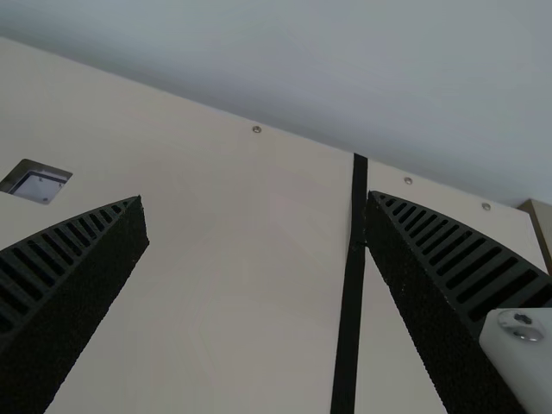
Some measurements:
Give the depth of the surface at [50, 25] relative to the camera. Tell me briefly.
About 53.8 centimeters from the camera.

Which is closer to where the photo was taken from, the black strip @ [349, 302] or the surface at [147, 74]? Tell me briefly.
Going with the black strip @ [349, 302].

